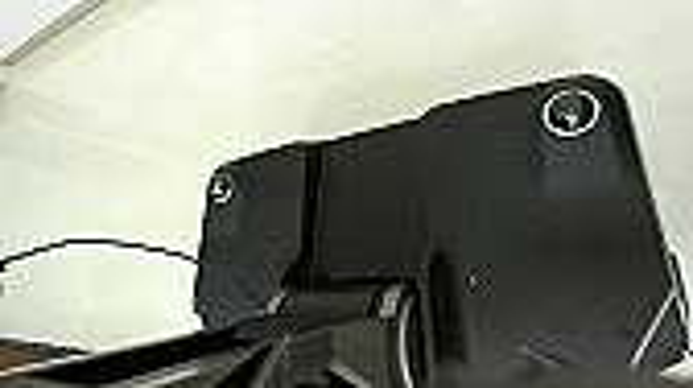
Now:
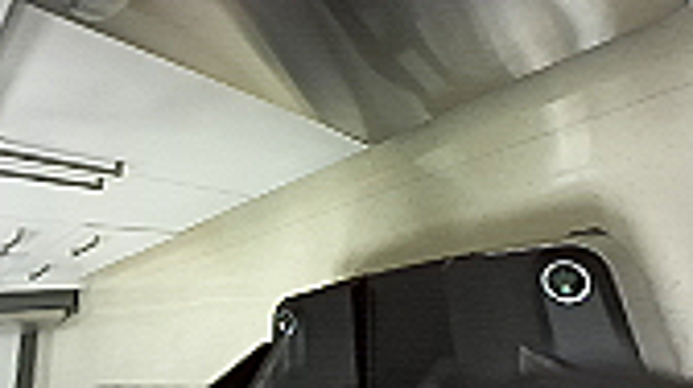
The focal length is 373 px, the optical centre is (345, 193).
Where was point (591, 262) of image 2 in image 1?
[603, 88]
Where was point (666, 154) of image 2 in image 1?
[663, 37]
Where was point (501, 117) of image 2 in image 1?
out of view
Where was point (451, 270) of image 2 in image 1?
[431, 115]
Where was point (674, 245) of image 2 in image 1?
[657, 131]
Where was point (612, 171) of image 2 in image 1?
[604, 54]
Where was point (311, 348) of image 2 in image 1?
[250, 217]
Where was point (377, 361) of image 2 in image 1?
[328, 229]
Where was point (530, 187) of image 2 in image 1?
[513, 71]
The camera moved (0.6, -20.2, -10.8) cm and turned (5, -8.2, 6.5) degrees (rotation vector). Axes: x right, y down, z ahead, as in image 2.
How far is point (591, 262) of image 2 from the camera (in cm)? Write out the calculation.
Match in image 1: (603, 88)
Lens distortion: small
Without the rotation = (603, 88) rotated by (-5, 8.2, -6.5) degrees = (669, 78)
Disparity in y = 78 - 262 = -184 px
Pixels from centre = 78 - 193 = -115 px
Depth = (focal length × move down - pixels from centre × move ahead) / disparity = (373 × (-20.2) - (-115) × (-10.8)) / (-184) = (-7534.6 - 1242) / (-184) = -8776.6 / (-184) = 47.7 cm
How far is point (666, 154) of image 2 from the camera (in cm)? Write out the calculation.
Match in image 1: (663, 37)
Lens distortion: small
Without the rotation = (663, 37) rotated by (-5, 8.2, -6.5) degrees = (731, 14)
Disparity in y = 14 - 154 = -140 px
Pixels from centre = 14 - 193 = -179 px
Depth = (focal length × move down - pixels from centre × move ahead) / disparity = (373 × (-20.2) - (-179) × (-10.8)) / (-140) = (-7534.6 - 1933.2) / (-140) = -9467.8 / (-140) = 67.6 cm
